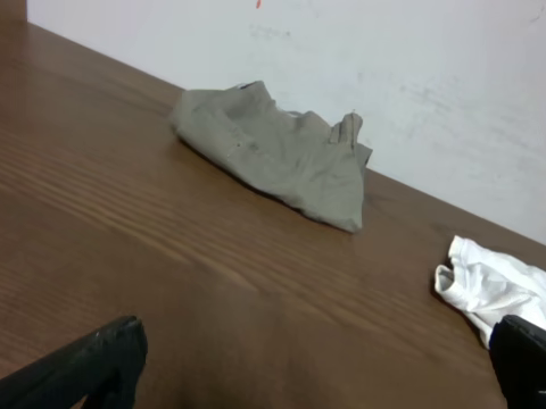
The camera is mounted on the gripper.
lateral correction for the cloth seen at column 299, row 158:
left
the cloth seen at column 299, row 158 camera distance (cm):
46.2
L/R of the white garment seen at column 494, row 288 w.r.t. gripper:
right
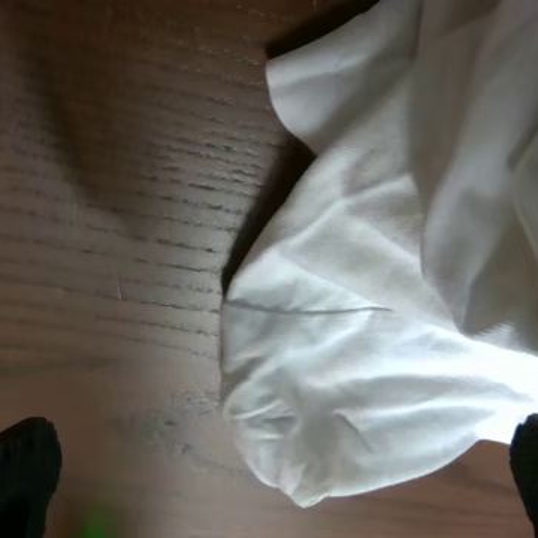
lateral correction for the white cloth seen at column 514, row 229:
right
the white cloth camera distance (cm):
8.9
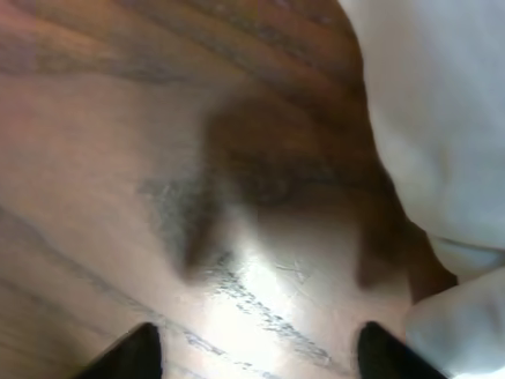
lateral correction for the white garment seen at column 497, row 73:
right
the white garment seen at column 497, row 73 camera distance (cm):
8.6
